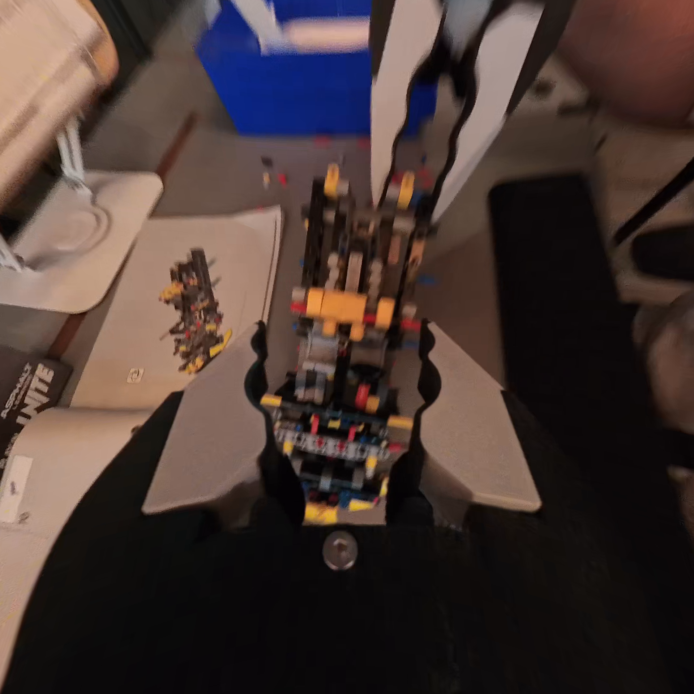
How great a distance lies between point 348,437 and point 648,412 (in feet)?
0.782

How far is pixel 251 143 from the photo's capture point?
0.435m

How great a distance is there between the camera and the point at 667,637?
0.180 meters

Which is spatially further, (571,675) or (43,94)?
(43,94)

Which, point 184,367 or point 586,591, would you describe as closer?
point 586,591

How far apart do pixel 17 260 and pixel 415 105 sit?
0.515 meters

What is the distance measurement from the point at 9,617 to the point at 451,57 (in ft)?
1.679

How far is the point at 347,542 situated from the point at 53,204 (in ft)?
1.950

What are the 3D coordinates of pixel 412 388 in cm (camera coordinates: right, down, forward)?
(6.3, 4.0, 27.9)

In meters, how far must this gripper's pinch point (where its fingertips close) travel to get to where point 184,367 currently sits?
0.227

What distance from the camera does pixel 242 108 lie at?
40.2 cm

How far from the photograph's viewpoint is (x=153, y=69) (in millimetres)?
535

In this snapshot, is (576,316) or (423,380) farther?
(576,316)

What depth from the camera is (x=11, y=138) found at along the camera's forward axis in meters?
0.246

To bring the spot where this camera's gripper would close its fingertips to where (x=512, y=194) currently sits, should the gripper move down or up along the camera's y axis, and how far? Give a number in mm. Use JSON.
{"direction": "up", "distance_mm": 161}

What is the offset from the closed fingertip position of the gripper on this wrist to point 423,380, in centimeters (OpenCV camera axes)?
(2.9, 2.7, -4.2)

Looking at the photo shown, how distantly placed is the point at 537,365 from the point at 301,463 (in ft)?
0.714

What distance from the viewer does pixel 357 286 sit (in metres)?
0.184

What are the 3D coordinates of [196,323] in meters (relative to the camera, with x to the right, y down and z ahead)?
(-0.167, -0.026, 0.323)

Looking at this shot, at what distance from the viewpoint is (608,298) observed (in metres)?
0.267

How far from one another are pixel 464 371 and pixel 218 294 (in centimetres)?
31.1

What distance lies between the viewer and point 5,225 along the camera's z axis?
103.8 centimetres

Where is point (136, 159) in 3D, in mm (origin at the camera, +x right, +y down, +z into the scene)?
(-320, -285, 442)

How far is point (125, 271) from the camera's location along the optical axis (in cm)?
35.8

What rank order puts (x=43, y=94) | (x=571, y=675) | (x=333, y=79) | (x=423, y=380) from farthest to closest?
(x=333, y=79) > (x=43, y=94) > (x=423, y=380) > (x=571, y=675)

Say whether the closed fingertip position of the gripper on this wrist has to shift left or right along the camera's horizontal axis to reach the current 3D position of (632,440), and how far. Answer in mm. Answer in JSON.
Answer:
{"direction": "right", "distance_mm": 219}

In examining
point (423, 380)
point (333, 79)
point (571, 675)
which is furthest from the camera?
point (333, 79)
